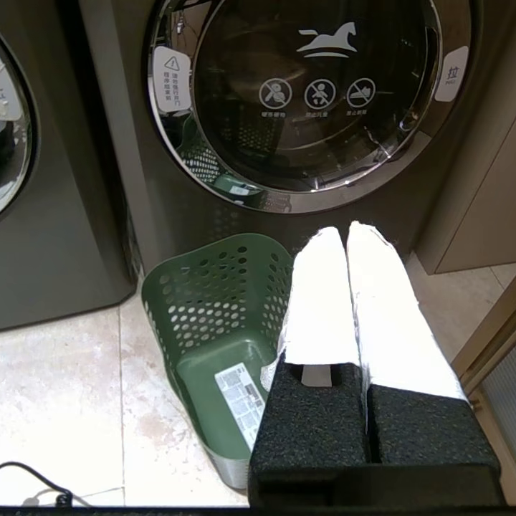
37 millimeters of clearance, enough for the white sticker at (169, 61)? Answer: no
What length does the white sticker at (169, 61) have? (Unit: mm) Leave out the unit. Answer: 91
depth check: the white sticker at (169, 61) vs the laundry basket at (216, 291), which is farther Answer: laundry basket
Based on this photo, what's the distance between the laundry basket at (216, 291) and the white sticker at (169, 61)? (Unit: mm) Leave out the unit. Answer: 448
